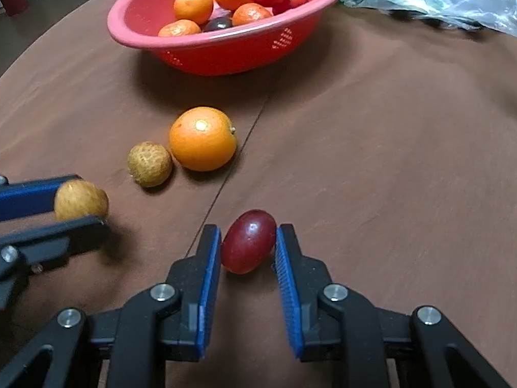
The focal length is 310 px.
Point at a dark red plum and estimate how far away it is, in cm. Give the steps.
Position in the image: (248, 241)
Endpoints: (230, 227), (266, 256)
Apparent size = sqrt((266 - 230)**2 + (256 - 227)**2) = 46 px
Actual size ~ 1.8 cm
Distance from the camera = focal length * actual size / apparent size = 310 * 1.8 / 46 = 12.1 cm
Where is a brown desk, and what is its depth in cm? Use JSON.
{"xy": [423, 168], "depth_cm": 15.9}
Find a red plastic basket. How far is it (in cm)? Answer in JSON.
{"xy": [286, 40], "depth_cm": 19.6}
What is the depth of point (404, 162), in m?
0.163
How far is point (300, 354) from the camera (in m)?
0.066
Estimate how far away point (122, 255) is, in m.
0.157
